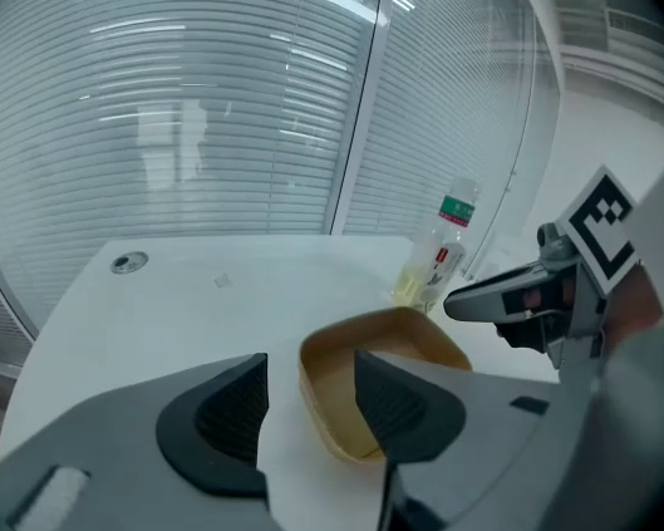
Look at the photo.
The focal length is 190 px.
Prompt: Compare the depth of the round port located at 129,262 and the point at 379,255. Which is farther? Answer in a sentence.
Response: Comparing the round port located at 129,262 with the point at 379,255, the object at greater depth is the point at 379,255.

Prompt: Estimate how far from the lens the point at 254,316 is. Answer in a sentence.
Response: From the viewpoint of this photo, the point at 254,316 is 21.9 centimetres away.

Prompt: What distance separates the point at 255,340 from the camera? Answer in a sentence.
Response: Seen from the camera, the point at 255,340 lies at a depth of 19.4 centimetres.

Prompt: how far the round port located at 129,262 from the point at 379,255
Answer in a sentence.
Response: The 3D distance between the round port located at 129,262 and the point at 379,255 comes to 51.0 centimetres.

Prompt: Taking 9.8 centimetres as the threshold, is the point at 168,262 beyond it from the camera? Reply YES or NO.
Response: YES

